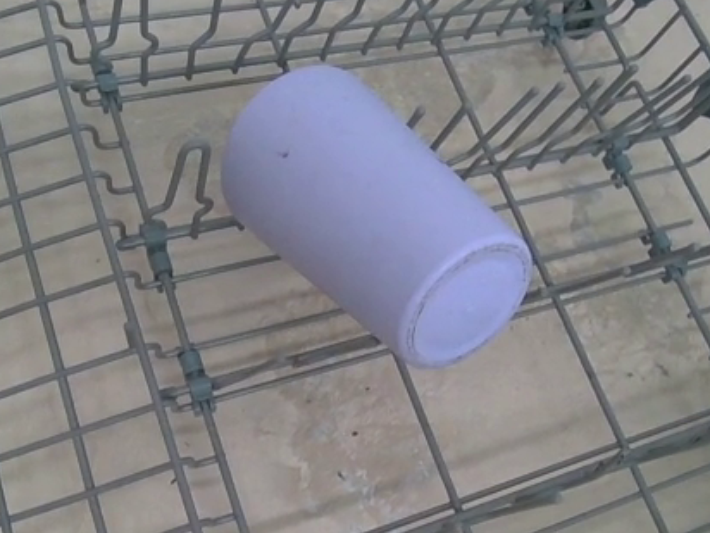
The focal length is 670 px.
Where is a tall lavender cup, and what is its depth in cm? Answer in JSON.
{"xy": [335, 185], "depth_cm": 25.9}
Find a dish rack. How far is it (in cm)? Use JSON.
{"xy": [56, 375], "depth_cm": 32.5}
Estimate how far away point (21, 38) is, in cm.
42.9
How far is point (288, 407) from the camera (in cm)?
38.0
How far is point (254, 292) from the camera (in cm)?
39.9
